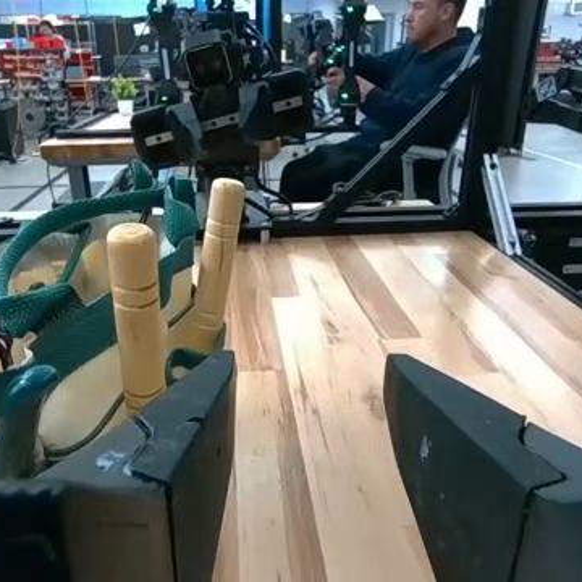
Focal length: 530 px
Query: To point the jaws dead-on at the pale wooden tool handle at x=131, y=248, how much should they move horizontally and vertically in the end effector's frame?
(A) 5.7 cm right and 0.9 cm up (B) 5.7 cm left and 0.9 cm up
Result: (B)
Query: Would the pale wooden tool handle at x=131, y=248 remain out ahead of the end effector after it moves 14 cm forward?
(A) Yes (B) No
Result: (B)
